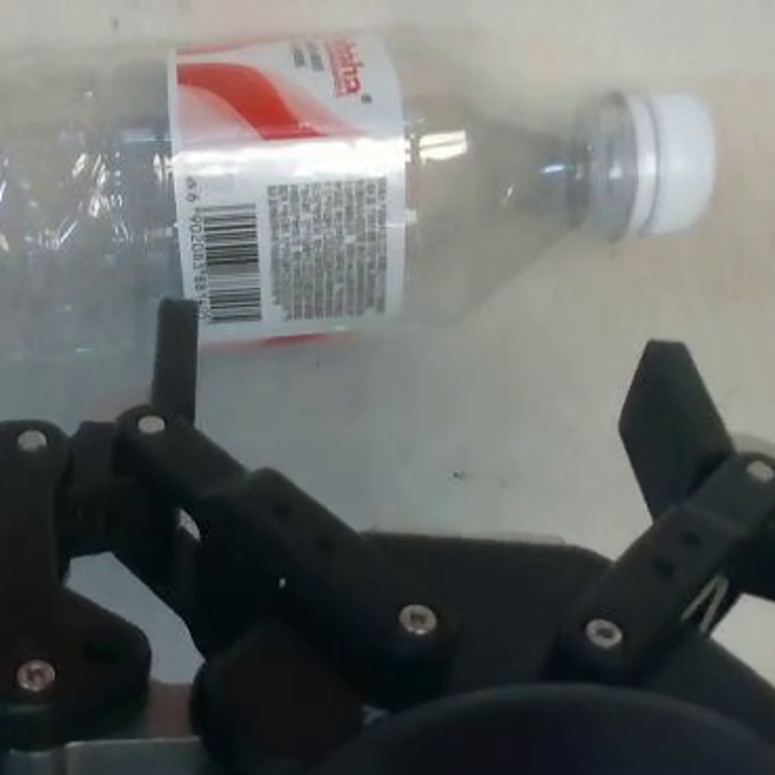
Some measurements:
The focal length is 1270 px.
direction to move the label to reach the white cap located at (673, 124), left or right: right
The side of the image the white cap located at (673, 124) must move toward to reach the bottle is the left.
